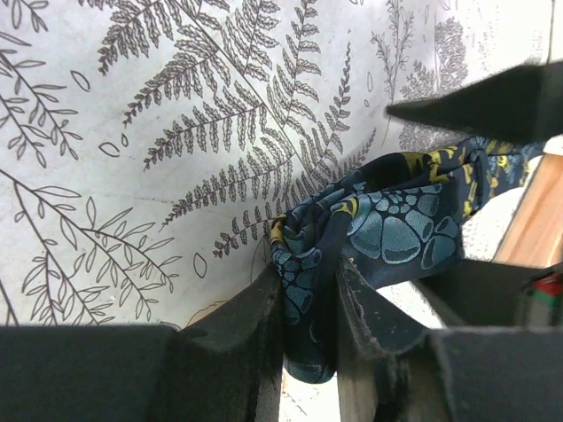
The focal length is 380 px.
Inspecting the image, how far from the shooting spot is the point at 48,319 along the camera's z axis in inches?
3.90

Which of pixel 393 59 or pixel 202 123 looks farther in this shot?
pixel 393 59

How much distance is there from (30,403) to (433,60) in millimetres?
227

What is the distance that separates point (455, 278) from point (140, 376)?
177 millimetres

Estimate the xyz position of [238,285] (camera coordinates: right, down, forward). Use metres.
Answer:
(-0.015, 0.027, 0.142)

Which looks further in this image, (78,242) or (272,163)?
(272,163)

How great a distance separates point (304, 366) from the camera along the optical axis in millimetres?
120

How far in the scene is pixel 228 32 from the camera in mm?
116

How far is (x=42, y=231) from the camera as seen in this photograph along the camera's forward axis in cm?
9.4

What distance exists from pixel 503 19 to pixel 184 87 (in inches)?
10.55

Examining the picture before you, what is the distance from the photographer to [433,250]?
0.156m

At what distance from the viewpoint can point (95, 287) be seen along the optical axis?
106 millimetres

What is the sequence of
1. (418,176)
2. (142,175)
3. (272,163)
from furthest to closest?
(418,176) → (272,163) → (142,175)

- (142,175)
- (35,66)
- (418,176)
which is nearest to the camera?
(35,66)

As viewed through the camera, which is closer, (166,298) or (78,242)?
(78,242)

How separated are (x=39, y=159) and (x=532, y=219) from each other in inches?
18.99

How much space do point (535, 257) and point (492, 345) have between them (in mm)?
529

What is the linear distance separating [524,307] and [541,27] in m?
0.337

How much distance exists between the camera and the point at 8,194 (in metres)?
0.088

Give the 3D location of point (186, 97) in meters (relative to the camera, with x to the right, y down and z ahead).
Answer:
(-0.027, -0.032, 0.111)

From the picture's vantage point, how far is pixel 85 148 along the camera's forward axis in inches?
3.79

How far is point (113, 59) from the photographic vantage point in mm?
96

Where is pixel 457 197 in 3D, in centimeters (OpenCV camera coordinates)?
(7.6, -0.6, 15.9)
